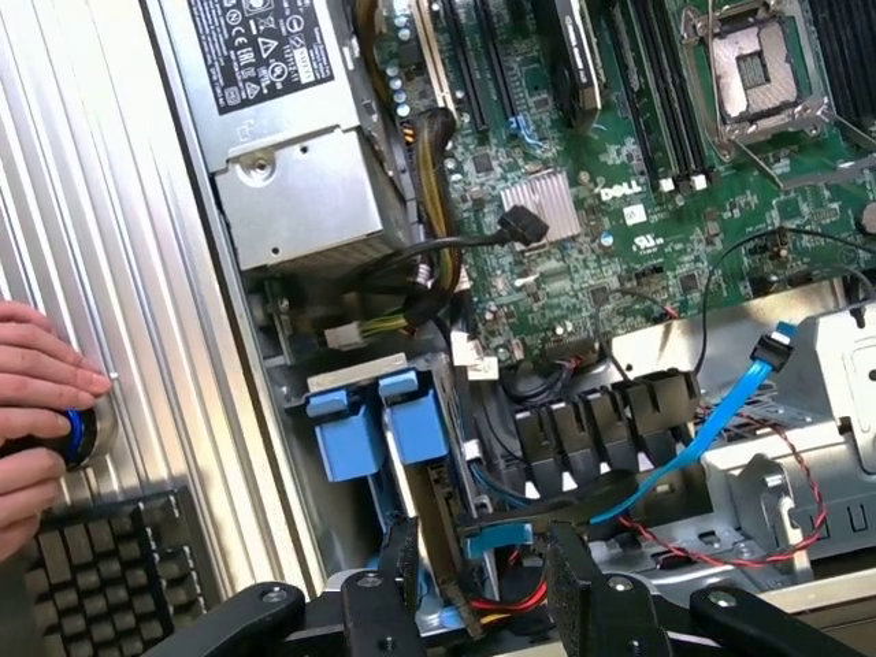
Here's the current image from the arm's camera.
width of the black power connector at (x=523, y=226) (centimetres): 2.4
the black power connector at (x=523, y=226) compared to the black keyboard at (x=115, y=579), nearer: black power connector
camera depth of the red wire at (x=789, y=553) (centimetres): 21.7
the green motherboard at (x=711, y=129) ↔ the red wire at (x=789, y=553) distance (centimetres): 26.4
